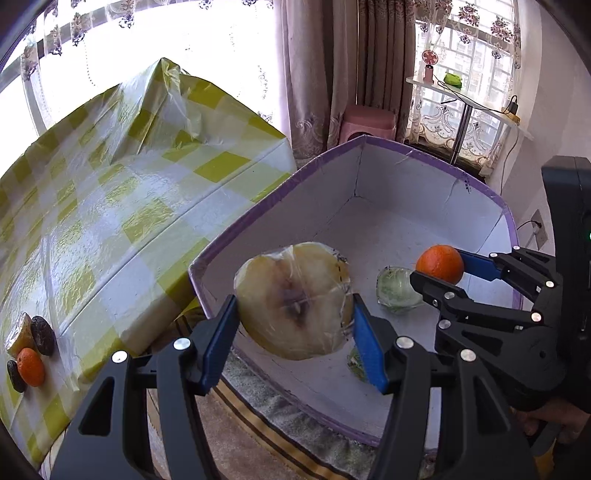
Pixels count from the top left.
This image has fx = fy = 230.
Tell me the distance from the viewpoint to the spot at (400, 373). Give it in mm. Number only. 62
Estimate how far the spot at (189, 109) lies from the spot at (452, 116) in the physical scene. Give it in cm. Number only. 174.5
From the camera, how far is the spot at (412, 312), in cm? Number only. 24.0
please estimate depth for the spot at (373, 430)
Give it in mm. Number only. 153
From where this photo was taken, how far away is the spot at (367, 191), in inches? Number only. 14.2
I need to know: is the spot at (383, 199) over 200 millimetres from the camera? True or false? true
